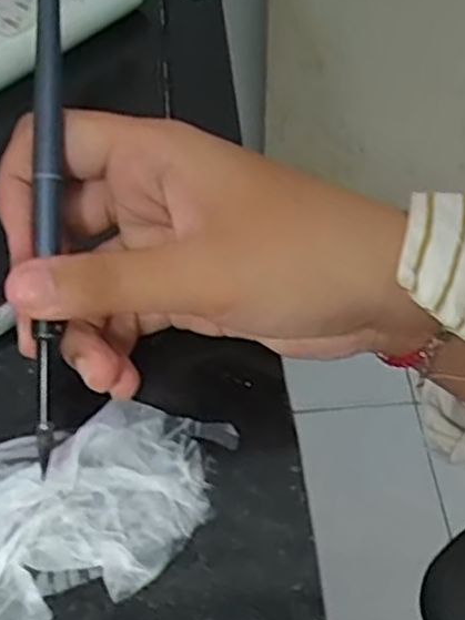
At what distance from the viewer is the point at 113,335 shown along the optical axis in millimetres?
227

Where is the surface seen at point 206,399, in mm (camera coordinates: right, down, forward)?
(-8, 28, 234)

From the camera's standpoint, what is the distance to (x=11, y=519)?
0.212 meters

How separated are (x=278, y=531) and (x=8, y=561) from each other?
0.074 metres

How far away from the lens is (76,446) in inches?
8.89

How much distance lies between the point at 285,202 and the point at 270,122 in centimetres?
97.6

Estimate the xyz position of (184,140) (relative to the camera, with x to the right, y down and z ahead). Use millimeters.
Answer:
(-13, -48, 215)

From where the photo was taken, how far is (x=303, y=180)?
0.730 ft

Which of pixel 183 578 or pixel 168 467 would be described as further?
pixel 168 467

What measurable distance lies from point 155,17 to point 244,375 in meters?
0.265

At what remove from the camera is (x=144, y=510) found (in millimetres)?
213

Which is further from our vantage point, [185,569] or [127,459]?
[127,459]

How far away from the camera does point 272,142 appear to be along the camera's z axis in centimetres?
117.3

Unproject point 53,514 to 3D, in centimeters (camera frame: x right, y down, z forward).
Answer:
(-5.1, 5.8, 21.2)

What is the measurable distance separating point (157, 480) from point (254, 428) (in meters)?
0.034

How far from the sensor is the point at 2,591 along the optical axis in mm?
199

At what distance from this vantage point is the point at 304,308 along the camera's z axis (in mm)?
208

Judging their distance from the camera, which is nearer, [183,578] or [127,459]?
[183,578]

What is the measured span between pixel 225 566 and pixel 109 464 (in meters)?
0.047

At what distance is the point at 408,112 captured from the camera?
120.6 cm

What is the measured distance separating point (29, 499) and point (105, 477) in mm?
22
